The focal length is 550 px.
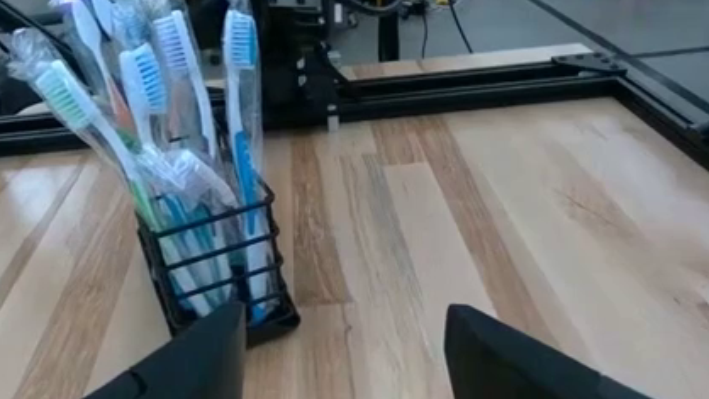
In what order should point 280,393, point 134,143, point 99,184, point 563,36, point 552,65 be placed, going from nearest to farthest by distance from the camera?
point 134,143 → point 280,393 → point 99,184 → point 552,65 → point 563,36

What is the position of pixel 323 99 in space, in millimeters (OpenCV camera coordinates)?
(-36, -107, 602)

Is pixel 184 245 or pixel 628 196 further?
pixel 628 196

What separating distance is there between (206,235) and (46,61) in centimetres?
11.4

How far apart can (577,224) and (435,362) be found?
7.22 inches

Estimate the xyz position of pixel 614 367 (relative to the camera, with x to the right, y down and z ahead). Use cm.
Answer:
(14.8, 9.7, 32.7)

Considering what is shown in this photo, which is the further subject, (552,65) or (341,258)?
(552,65)

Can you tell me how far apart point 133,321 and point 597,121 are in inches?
19.30

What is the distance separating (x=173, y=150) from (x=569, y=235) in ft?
1.02

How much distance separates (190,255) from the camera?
0.965 ft

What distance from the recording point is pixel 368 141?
582mm

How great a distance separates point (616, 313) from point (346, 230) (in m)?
0.20

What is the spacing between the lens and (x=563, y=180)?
501 mm

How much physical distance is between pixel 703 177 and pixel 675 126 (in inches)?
2.83

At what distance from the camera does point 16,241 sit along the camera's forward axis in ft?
1.48

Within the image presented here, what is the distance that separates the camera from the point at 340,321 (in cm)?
36.2

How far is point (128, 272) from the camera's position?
41.0cm

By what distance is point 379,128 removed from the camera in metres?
0.61

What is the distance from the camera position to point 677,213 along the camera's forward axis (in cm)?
45.4

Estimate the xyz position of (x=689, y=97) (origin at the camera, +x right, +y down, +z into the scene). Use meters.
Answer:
(1.499, -0.453, 2.682)

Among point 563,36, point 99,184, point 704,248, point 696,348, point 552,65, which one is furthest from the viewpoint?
point 563,36

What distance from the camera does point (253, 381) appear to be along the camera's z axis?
32.2 cm

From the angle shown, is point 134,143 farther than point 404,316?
No
